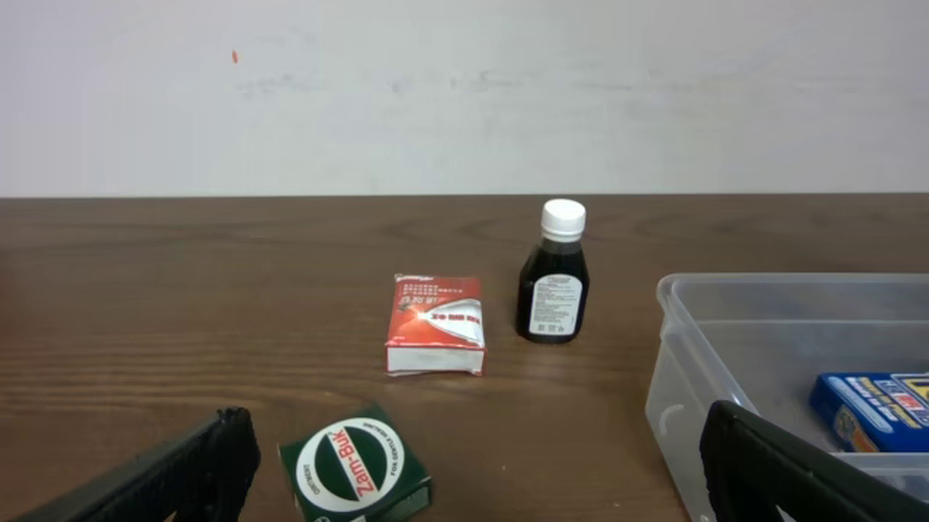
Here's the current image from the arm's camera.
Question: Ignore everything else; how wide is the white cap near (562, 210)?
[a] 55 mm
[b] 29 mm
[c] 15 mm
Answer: [b]

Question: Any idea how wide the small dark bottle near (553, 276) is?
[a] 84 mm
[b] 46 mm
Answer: [b]

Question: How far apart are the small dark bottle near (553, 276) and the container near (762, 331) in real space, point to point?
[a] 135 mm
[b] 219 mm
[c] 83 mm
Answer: [a]

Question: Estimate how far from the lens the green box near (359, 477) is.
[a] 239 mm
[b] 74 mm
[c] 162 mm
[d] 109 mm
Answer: [a]

